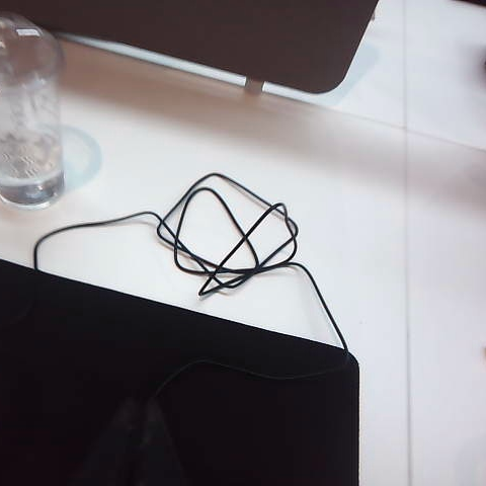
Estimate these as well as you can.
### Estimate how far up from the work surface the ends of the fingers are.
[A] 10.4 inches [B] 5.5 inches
[A] 10.4 inches

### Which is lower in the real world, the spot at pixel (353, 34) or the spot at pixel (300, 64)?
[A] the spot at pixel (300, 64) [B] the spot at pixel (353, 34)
[A] the spot at pixel (300, 64)

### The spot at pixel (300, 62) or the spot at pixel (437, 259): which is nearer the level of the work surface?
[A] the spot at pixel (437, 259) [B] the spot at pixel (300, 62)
[A] the spot at pixel (437, 259)

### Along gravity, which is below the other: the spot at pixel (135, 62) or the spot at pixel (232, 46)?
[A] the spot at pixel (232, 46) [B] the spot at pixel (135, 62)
[B] the spot at pixel (135, 62)

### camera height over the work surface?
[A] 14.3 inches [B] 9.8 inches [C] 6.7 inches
[A] 14.3 inches

